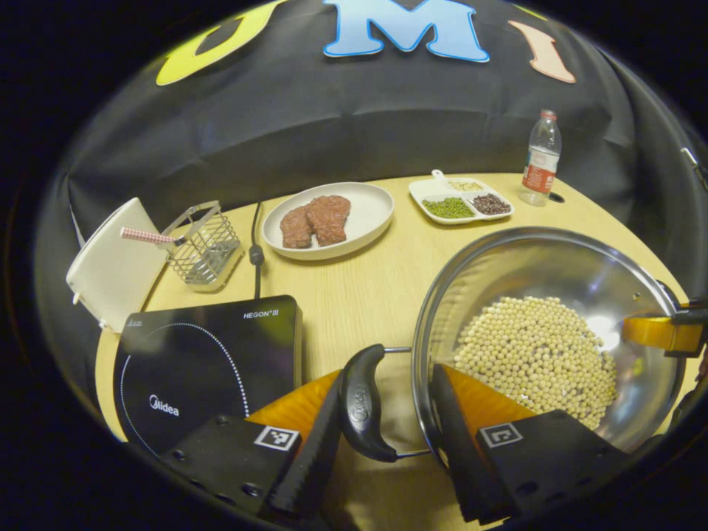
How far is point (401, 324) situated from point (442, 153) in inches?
18.57

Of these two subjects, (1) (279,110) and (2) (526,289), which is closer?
(2) (526,289)

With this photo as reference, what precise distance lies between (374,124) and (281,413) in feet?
1.787

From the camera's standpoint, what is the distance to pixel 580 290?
0.558 ft

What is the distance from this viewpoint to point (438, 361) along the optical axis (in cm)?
16.9

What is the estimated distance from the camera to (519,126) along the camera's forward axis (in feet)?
1.281

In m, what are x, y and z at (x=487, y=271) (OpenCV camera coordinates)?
(0.122, 0.006, 0.191)

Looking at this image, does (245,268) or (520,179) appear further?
(520,179)

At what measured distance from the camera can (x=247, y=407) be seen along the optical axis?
0.131 meters

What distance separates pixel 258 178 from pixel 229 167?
0.084 meters

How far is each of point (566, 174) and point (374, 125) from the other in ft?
2.026

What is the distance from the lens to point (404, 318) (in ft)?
0.785

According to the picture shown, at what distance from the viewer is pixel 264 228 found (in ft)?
1.233

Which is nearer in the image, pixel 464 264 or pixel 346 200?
pixel 464 264

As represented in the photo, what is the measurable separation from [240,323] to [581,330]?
0.347 meters

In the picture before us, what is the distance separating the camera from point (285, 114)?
0.386 m

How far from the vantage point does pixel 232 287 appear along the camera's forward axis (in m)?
0.327

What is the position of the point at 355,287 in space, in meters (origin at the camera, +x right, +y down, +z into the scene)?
(0.001, 0.030, 0.286)

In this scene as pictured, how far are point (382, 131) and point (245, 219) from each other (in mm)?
370

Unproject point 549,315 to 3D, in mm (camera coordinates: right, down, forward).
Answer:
(203, 60, 180)

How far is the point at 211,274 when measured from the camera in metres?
0.310

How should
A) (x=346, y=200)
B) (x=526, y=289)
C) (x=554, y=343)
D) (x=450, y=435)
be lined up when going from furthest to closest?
(x=346, y=200)
(x=526, y=289)
(x=554, y=343)
(x=450, y=435)

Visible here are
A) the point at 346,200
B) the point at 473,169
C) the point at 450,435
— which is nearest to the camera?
the point at 450,435
